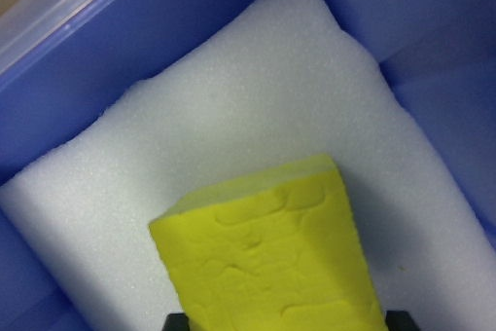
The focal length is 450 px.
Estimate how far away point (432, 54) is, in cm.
12.6
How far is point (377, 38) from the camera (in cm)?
15.9
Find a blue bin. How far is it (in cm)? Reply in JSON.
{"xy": [456, 16], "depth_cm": 10.1}
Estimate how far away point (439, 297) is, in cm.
19.0
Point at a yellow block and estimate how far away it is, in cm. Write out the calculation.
Location: (260, 249)
Endpoints: (181, 303), (361, 249)
Apparent span = √((361 - 181)² + (303 - 249)²) = 188 px
Actual span ≈ 5.7 cm
Depth = focal length × actual span / apparent span = 450 × 5.7 / 188 = 13.6 cm
